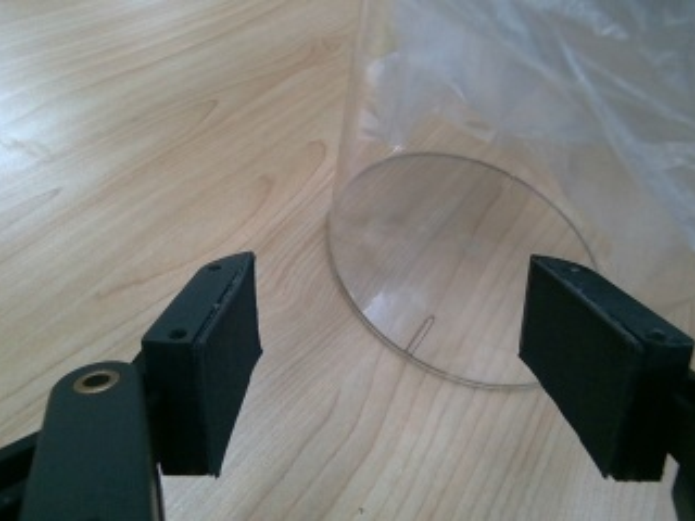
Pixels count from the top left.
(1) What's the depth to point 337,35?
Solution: 13.2 in
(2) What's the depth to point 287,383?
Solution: 7.0 in
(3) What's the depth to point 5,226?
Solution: 7.6 in
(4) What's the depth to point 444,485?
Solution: 6.5 in
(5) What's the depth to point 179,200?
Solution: 8.6 in
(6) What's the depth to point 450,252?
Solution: 9.1 in
